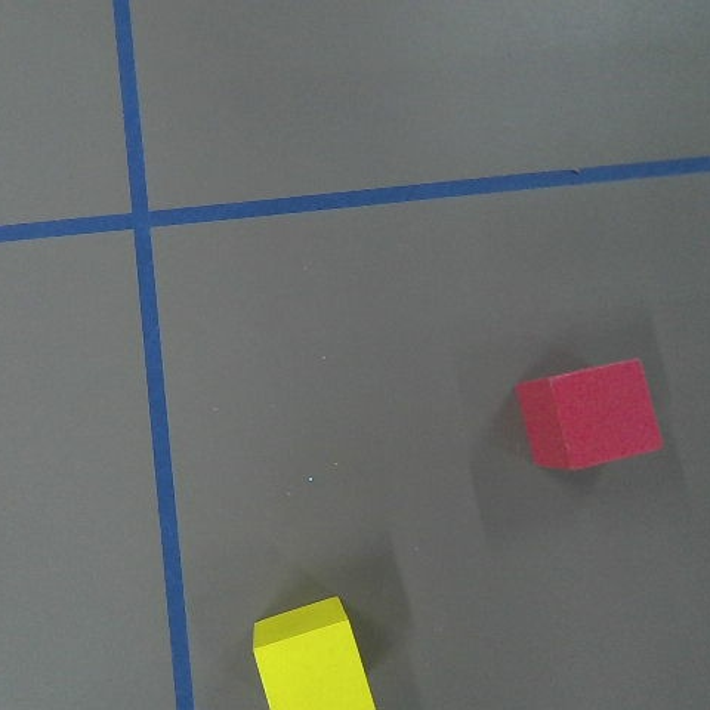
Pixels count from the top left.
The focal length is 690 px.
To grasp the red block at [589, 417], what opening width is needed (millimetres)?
Approximately 67 millimetres.

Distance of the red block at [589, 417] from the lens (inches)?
Approximately 14.1 inches.

